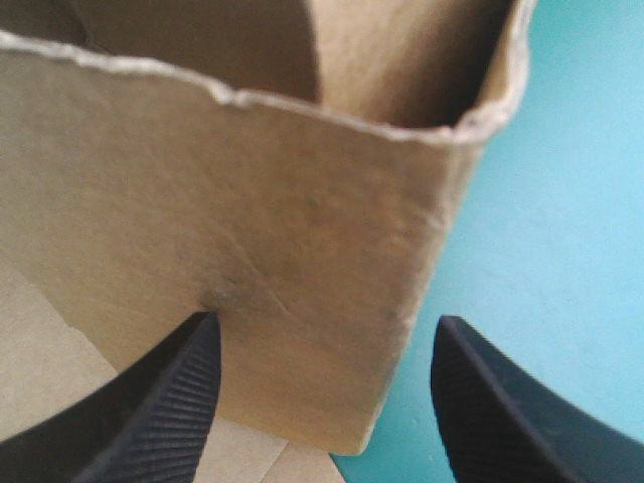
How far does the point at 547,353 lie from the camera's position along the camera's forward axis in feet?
0.697

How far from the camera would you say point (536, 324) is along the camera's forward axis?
0.217m

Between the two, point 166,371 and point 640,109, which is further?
point 640,109

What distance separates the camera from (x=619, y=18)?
275 millimetres

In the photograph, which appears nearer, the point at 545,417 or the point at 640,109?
the point at 545,417

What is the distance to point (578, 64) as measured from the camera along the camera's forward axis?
26.4 centimetres

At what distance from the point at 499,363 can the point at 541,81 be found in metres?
0.206

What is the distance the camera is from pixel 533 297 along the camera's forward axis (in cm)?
22.1

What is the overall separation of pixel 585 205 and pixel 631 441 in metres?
0.187

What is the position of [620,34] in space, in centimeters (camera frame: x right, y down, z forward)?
(16.2, -9.9, 27.1)

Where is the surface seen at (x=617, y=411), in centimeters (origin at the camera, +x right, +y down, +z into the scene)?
(12.1, 7.9, 20.4)

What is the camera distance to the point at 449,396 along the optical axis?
0.108m

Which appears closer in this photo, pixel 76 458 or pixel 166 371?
pixel 76 458

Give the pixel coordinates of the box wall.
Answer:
(251,200)

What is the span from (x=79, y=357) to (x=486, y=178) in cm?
22.1

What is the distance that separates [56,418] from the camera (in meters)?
0.075

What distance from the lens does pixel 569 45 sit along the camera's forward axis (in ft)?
0.877

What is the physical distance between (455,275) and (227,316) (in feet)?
0.428
